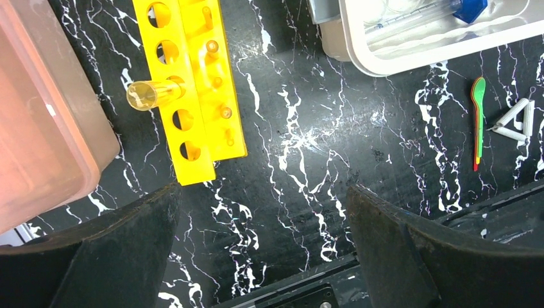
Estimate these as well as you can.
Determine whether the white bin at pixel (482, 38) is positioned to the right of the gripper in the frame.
Yes.
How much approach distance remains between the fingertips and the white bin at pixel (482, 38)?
14 centimetres.
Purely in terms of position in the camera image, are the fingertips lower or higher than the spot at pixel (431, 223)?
Higher.
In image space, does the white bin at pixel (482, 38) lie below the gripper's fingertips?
No.
